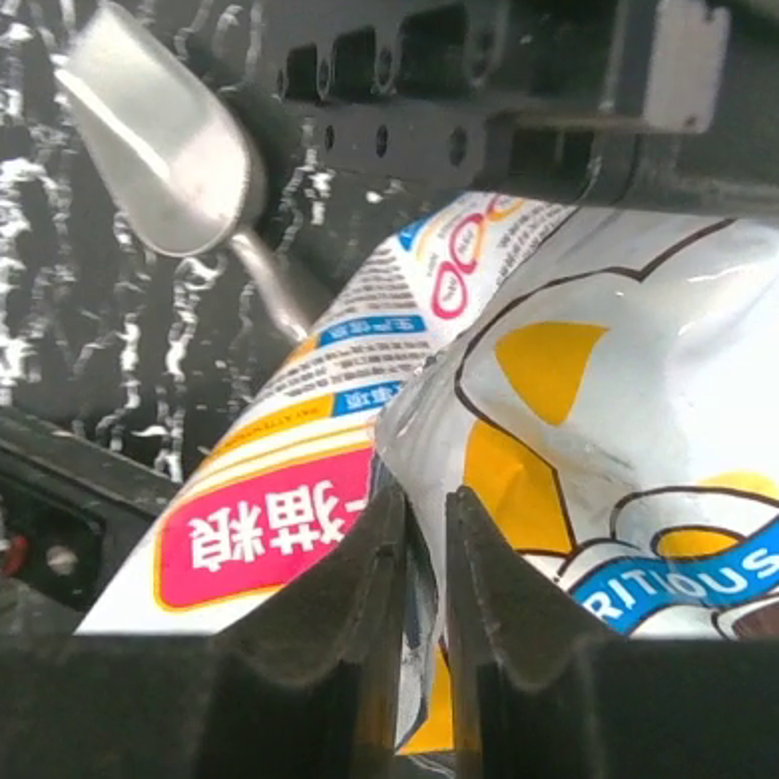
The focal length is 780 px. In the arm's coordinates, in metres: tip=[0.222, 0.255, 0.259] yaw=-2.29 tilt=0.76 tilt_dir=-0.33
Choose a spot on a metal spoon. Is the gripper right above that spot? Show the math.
Metal spoon: pixel (178, 162)
Spot straight below the gripper: (603, 364)
Gap right in the picture ≈ -0.219 m
Gap up in the picture ≈ 0.100 m
Picture right, in the arm's axes = (cos(yaw), sin(yaw)) = (cos(-2.29), sin(-2.29)) = (-0.659, -0.752)
Picture up, in the arm's axes = (-sin(yaw), cos(yaw)) = (0.752, -0.659)
Move = gap right · picture right + gap up · picture up = -0.219 · (-0.659, -0.752) + 0.100 · (0.752, -0.659) = (0.220, 0.099) m
New position = tip + move = (0.222, 0.255) + (0.220, 0.099) = (0.442, 0.354) m
Length of the move = √(0.220² + 0.099²) = 0.241 m
Lined up (within 0.02 m)? 0.241 ≥ 0.02, so no
